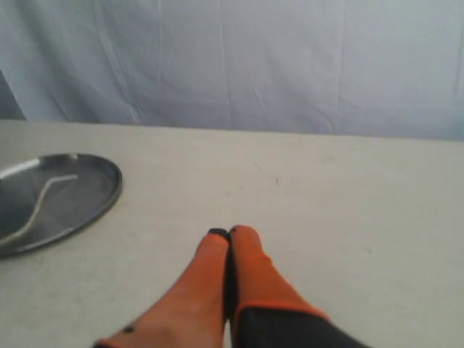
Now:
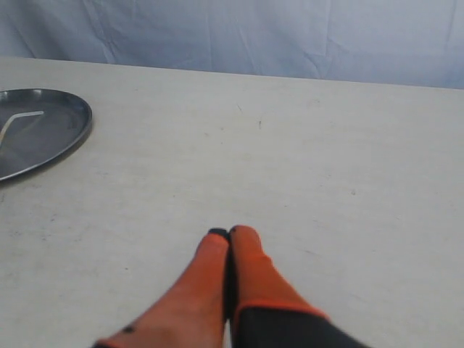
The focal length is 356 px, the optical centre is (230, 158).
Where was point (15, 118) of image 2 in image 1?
[52, 182]
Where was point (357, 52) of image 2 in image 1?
[368, 108]
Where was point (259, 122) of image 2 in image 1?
[277, 179]
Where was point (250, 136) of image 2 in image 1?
[268, 194]
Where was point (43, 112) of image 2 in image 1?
[76, 176]
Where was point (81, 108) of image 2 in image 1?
[111, 170]
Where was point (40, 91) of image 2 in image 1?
[75, 156]
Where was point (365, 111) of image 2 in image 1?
[378, 166]
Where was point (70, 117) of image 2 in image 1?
[102, 179]
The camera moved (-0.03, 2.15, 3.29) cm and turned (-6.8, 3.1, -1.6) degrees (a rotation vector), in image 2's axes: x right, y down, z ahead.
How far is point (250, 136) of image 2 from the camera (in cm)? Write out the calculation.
Same point in image 1: (268, 194)
Lens distortion: small
Corrected for the turn = (268, 194) rotated by (6.8, -3.1, 1.6) degrees = (248, 152)
Disparity in y = 152 − 136 = 16 px
Pixels from centre = 152 − 158 = -6 px
Depth = (focal length × move down − pixels from centre × move ahead) / disparity = (356 × 2.15 − (-6) × 3.29) / 16 = (765.4 − (-19.74)) / 16 = 785.14 / 16 = 49.1 cm
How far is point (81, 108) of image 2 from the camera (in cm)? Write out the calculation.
Same point in image 1: (111, 170)
Lens distortion: small
Corrected for the turn = (111, 170) rotated by (6.8, -3.1, 1.6) degrees = (89, 124)
Disparity in y = 124 − 108 = 16 px
Pixels from centre = 124 − 158 = -34 px
Depth = (focal length × move down − pixels from centre × move ahead) / disparity = (356 × 2.15 − (-34) × 3.29) / 16 = (765.4 − (-111.86)) / 16 = 877.26 / 16 = 54.8 cm
